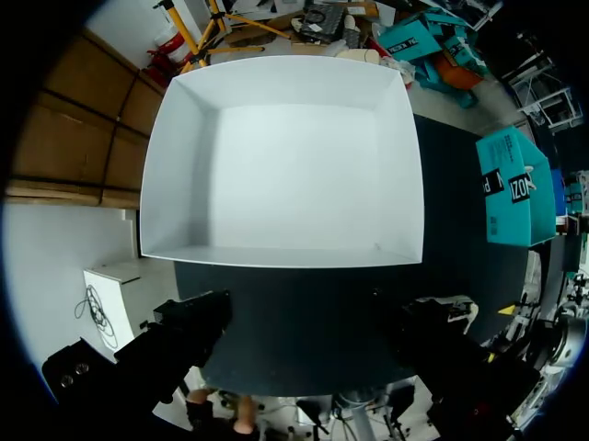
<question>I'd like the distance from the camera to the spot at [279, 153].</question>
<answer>around 34.0 centimetres</answer>
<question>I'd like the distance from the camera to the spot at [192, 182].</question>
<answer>around 33.8 centimetres</answer>
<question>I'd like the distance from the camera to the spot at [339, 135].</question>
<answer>around 34.2 centimetres</answer>
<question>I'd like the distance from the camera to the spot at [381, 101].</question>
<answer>around 29.0 centimetres</answer>
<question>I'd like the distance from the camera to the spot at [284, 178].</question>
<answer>around 34.2 centimetres</answer>
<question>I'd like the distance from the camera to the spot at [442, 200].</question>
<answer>around 34.9 centimetres</answer>
